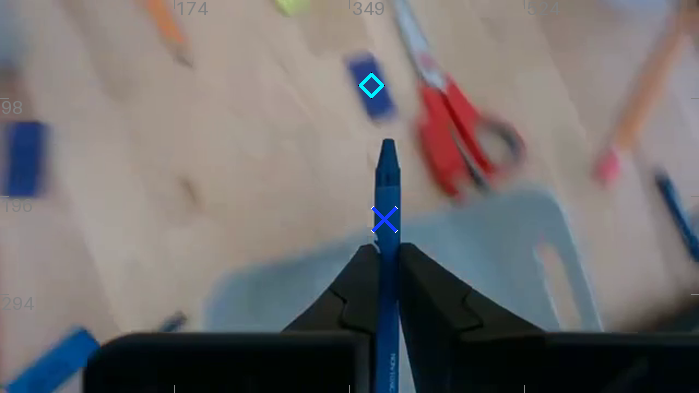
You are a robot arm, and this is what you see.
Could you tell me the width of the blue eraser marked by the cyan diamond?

about 24 mm

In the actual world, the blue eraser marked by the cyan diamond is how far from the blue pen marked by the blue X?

about 187 mm

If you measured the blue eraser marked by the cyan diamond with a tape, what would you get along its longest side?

about 54 mm

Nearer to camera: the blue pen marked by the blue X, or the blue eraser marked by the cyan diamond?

the blue pen

